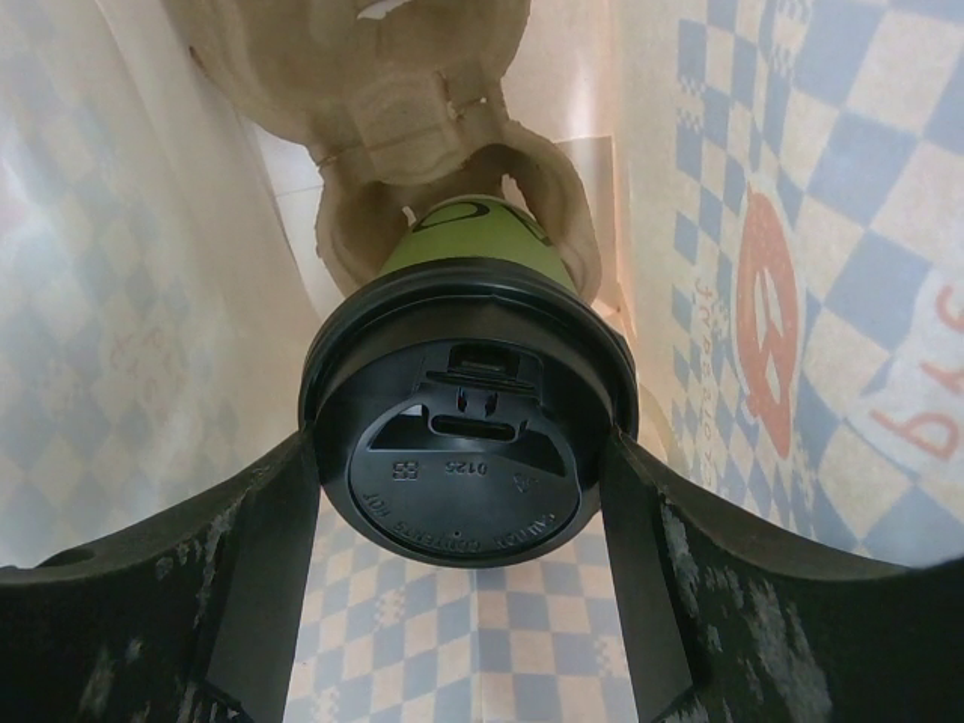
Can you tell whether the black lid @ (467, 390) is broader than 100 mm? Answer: no
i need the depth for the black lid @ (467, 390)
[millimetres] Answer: 126
